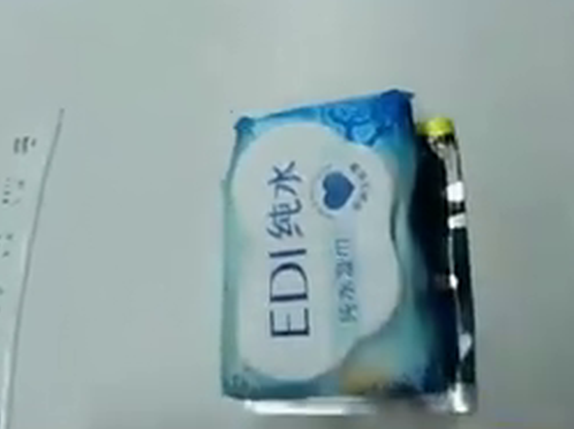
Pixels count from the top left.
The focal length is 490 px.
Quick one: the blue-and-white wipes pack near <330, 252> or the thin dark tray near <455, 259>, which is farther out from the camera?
thin dark tray

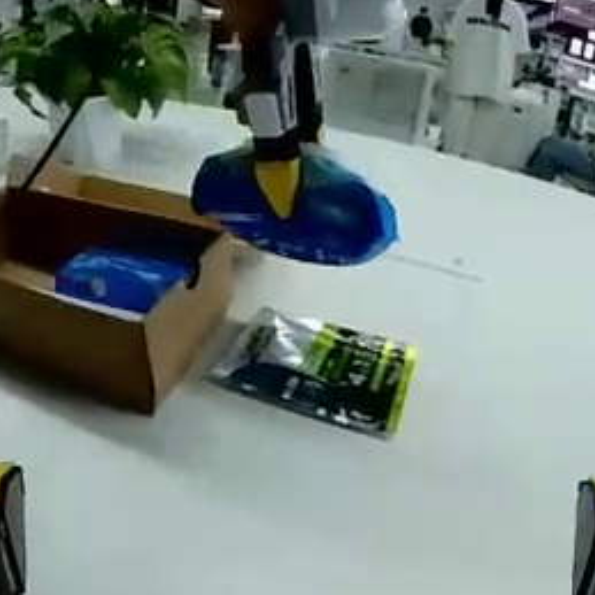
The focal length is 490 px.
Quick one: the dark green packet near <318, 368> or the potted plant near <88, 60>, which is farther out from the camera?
potted plant

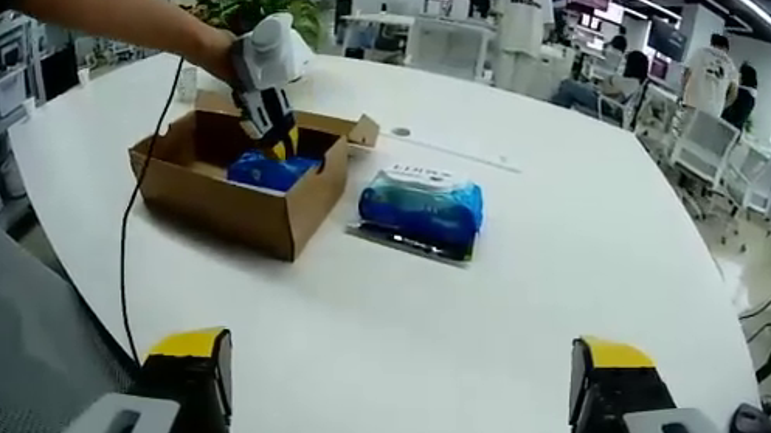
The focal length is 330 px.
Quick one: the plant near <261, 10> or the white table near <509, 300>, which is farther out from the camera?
plant

